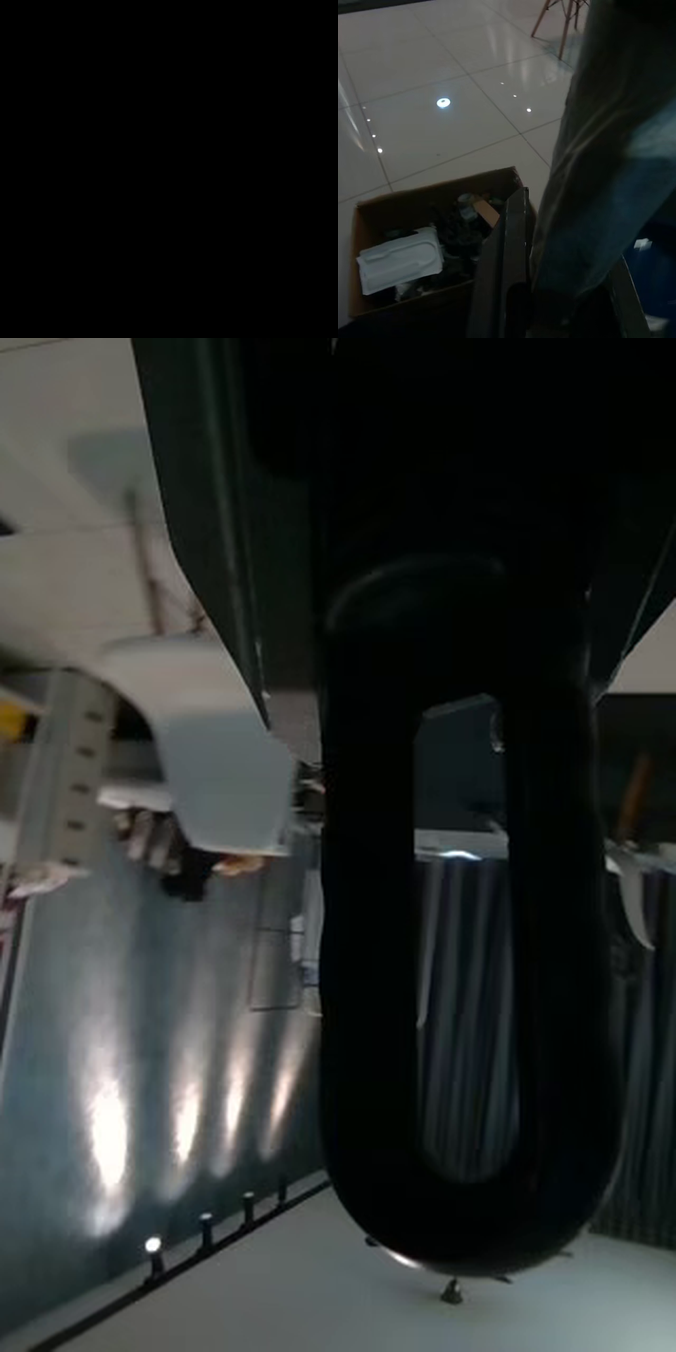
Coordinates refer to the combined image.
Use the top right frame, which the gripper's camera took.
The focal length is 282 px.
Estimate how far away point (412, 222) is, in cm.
85.0
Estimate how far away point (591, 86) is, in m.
0.06
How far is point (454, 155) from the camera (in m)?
1.09
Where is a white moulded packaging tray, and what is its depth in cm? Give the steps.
Location: (401, 257)
Edges: (392, 240), (405, 281)
Size in pixels = sqrt((405 - 392)^2 + (281 - 240)^2) = 43 px
Real size: about 11.0 cm
Depth = focal length * real size / size in pixels = 282 * 11.0 / 43 = 72.1 cm
